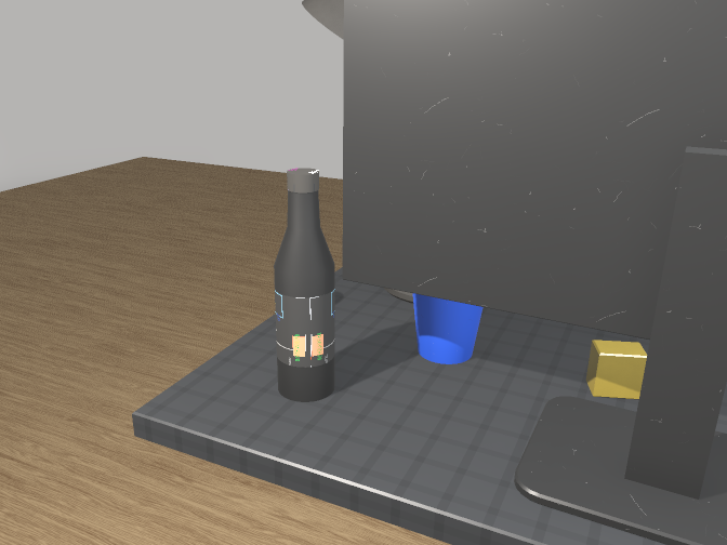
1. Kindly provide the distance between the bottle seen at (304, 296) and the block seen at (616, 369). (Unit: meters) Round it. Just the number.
0.32
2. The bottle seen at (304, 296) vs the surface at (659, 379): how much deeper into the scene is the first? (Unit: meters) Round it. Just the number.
0.12
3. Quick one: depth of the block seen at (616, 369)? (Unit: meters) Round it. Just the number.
0.69
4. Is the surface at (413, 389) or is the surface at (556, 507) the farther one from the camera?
surface at (413, 389)
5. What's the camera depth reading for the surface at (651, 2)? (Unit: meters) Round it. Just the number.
0.47
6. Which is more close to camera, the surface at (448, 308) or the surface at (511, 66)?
surface at (511, 66)
